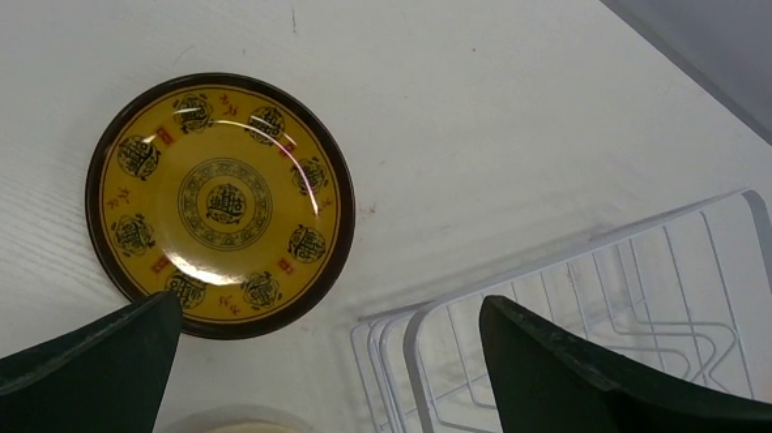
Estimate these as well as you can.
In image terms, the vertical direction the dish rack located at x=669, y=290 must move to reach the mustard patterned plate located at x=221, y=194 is up.
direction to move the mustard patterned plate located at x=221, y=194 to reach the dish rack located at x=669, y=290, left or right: right
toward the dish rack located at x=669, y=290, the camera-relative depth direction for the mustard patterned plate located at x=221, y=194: farther
